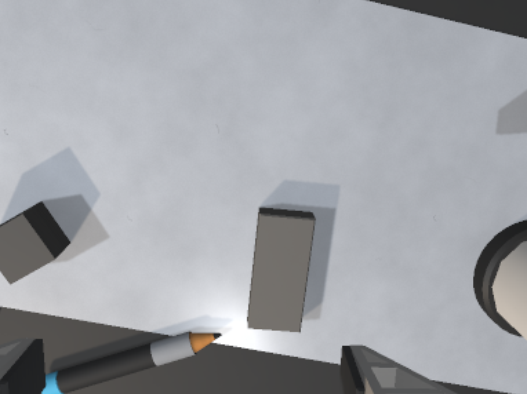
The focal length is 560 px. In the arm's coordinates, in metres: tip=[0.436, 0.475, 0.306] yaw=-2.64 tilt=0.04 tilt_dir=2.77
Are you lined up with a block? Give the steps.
Block: at (280, 269)
Where the gripper would land: (221, 181)
Offset right in the picture ~ 0.043 m
Offset up in the picture ~ -0.059 m
Picture right, in the arm's axes = (cos(yaw), sin(yaw)) = (cos(-2.64), sin(-2.64)) = (-0.877, -0.481)
Picture up, in the arm's axes = (-sin(yaw), cos(yaw)) = (0.481, -0.877)
Move = offset right * picture right + offset up * picture up = 0.043 * (-0.877, -0.481) + (-0.059) * (0.481, -0.877) = (-0.066, 0.031) m
Target = tip + move = (0.436, 0.475) + (-0.066, 0.031) = (0.370, 0.506) m
Distance to move = sqrt((-0.066)**2 + 0.031**2) = 0.073 m
Lined up (within 0.02 m)? 0.073 >= 0.02, so no
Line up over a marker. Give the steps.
Marker: at (126, 363)
Where the gripper would land: (221, 181)
Offset right in the picture ~ -0.068 m
Offset up in the picture ~ -0.136 m
Picture right, in the arm's axes = (cos(yaw), sin(yaw)) = (cos(-2.64), sin(-2.64)) = (-0.877, -0.481)
Picture up, in the arm's axes = (-sin(yaw), cos(yaw)) = (0.481, -0.877)
Move = offset right * picture right + offset up * picture up = -0.068 * (-0.877, -0.481) + (-0.136) * (0.481, -0.877) = (-0.006, 0.152) m
Target = tip + move = (0.436, 0.475) + (-0.006, 0.152) = (0.430, 0.627) m
Distance to move = sqrt((-0.006)**2 + 0.152**2) = 0.152 m
Lined up to begin with (within 0.02 m)? 0.152 >= 0.02, so no
